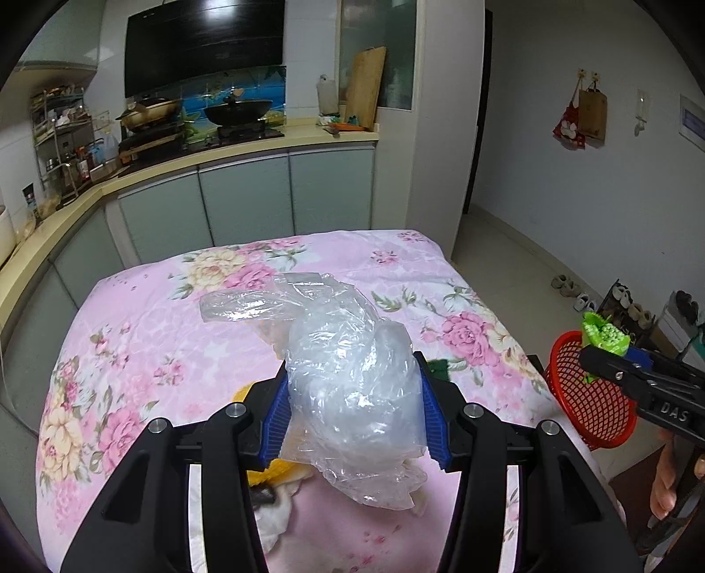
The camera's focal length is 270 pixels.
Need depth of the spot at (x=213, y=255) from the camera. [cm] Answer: 40.4 centimetres
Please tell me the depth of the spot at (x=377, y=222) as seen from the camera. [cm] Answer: 124.5 centimetres
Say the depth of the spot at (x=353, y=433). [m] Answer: 0.080 metres
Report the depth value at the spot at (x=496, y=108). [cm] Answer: 161.6 centimetres
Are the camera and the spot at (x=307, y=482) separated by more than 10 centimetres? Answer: yep
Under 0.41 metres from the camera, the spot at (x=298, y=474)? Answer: yep
